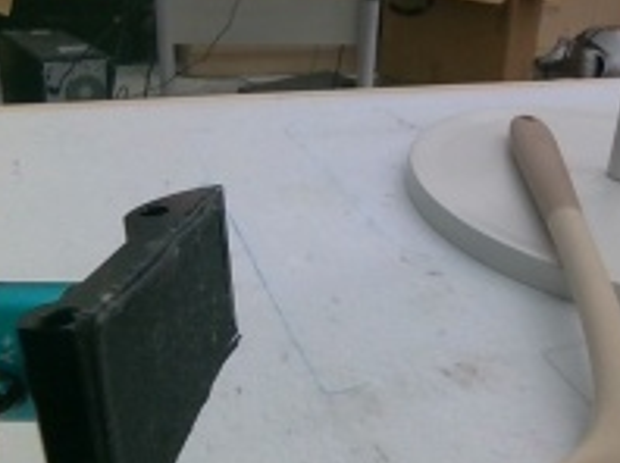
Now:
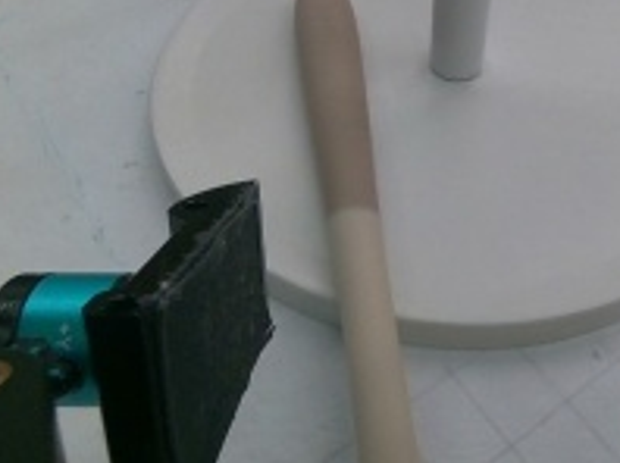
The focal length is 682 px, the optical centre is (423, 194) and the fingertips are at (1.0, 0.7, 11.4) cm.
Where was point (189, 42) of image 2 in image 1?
[432, 140]
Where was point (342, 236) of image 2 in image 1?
[560, 226]
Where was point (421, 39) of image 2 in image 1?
[601, 160]
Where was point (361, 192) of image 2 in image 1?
[571, 202]
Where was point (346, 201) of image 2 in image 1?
[560, 205]
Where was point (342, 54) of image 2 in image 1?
[547, 148]
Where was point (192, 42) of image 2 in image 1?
[434, 140]
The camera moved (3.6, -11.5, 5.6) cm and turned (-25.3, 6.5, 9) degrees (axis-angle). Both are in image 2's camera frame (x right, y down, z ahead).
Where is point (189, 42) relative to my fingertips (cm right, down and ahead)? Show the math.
Same point in image 1: (432, 140)
Lens distortion: small
Without the rotation = (432, 140) rotated by (25.3, -6.5, -9) degrees = (312, -192)
Disparity in y = -192 − 42 = -234 px
Pixels from centre = -192 − 194 = -386 px
Depth = (focal length × move down − pixels from centre × move ahead) / disparity = (682 × (-11.5) − (-386) × 5.6) / (-234) = (-7843 − (-2161.6)) / (-234) = -5681.4 / (-234) = 24.3 cm
Right of the camera = (x − centre x) × depth / focal length = (189 − 423) × 24.3 / 682 = -8.3 cm
Down from the camera = (y − centre y) × depth / focal length = (42 − 194) × 24.3 / 682 = -5.4 cm
From the fingertips = (right, down, depth) − fingertips = (-8.3, -5.4, 24.3) − (1.0, 0.7, 11.4) = (-9.3, -6.1, 12.9) cm
If I closed now, would that point be between the fingertips? no
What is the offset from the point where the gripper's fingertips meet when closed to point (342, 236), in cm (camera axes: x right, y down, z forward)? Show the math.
Same point in image 1: (560, 226)
Lens distortion: small
Without the rotation = (560, 226) rotated by (25.3, -6.5, -9) degrees = (467, -105)
Disparity in y = -105 − 236 = -341 px
Pixels from centre = -105 − 194 = -299 px
Depth = (focal length × move down − pixels from centre × move ahead) / disparity = (682 × (-11.5) − (-299) × 5.6) / (-341) = (-7843 − (-1674.4)) / (-341) = -6168.6 / (-341) = 18.1 cm
Right of the camera = (x − centre x) × depth / focal length = (342 − 423) × 18.1 / 682 = -2.1 cm
Down from the camera = (y − centre y) × depth / focal length = (236 − 194) × 18.1 / 682 = 1.1 cm
From the fingertips = (right, down, depth) − fingertips = (-2.1, 1.1, 18.1) − (1.0, 0.7, 11.4) = (-3.1, 0.4, 6.7) cm
If I closed now, would that point be between the fingertips? no
